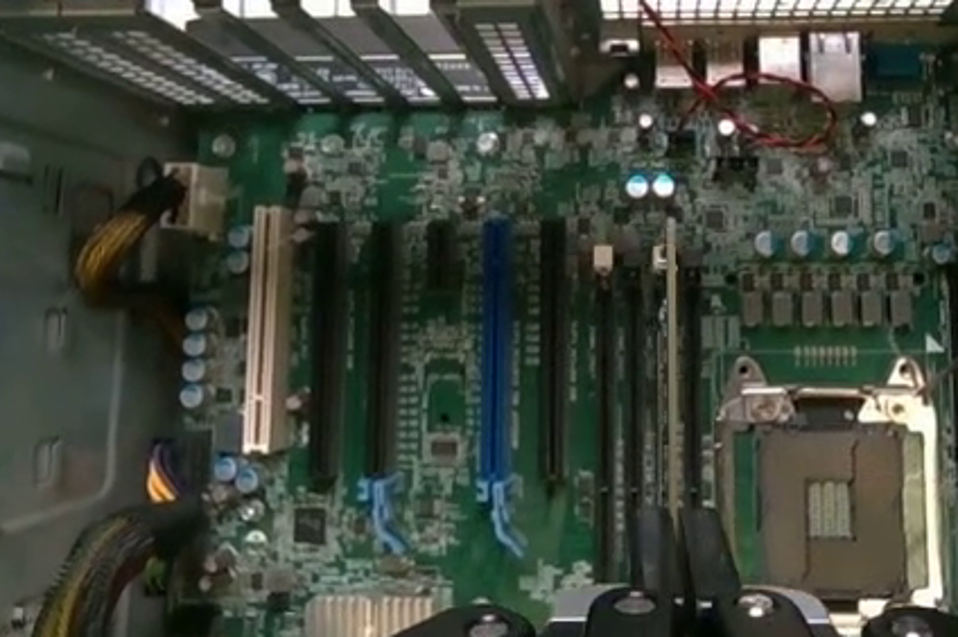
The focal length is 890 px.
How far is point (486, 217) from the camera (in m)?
0.327
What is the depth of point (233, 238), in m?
0.324
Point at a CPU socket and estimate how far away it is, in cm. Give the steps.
Location: (830, 500)
Edges: (718, 500), (935, 491)
Size in pixels = sqrt((935 - 718)^2 + (500 - 491)^2) = 217 px
Physical size ≈ 7.5 cm
Distance from the camera = focal length * physical size / size in pixels = 890 * 7.5 / 217 = 30.8 cm
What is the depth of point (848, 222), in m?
0.321
